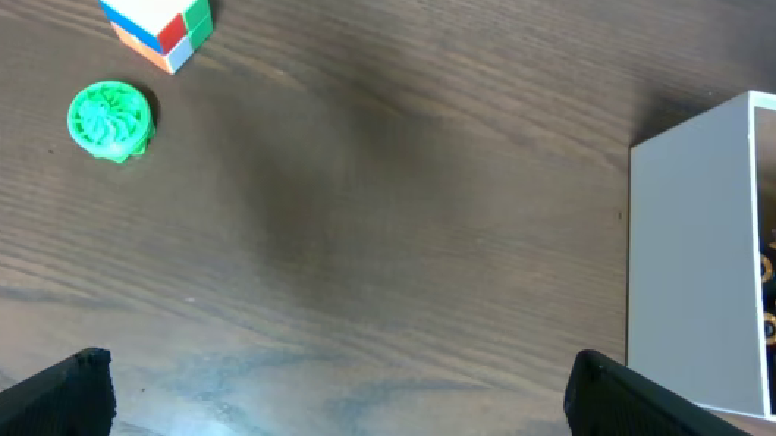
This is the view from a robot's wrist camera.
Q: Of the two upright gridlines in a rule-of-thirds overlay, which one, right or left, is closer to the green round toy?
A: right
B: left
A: B
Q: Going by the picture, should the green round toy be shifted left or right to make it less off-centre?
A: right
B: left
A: A
